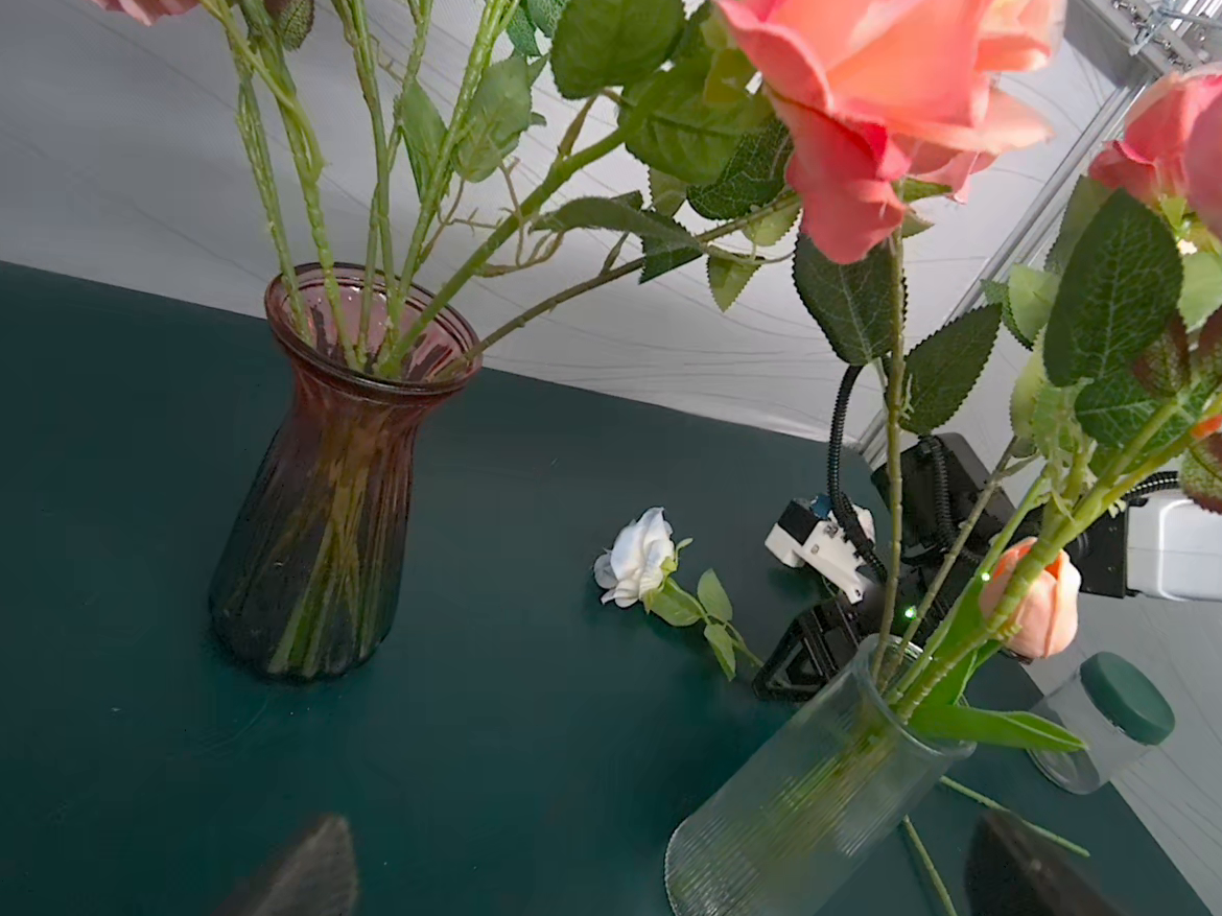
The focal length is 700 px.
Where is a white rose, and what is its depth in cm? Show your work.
Position in the image: (629, 572)
Opposite edges: (603, 587), (671, 535)
Size in pixels = sqrt((671 - 603)^2 + (587 - 535)^2) = 86 px
Actual size ≈ 7.0 cm
Distance from the camera = focal length * actual size / size in pixels = 700 * 7.0 / 86 = 57.0 cm
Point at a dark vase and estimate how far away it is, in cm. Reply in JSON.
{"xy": [308, 577], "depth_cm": 37.9}
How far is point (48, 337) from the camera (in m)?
0.514
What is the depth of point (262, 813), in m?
0.358
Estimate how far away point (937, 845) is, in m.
0.552
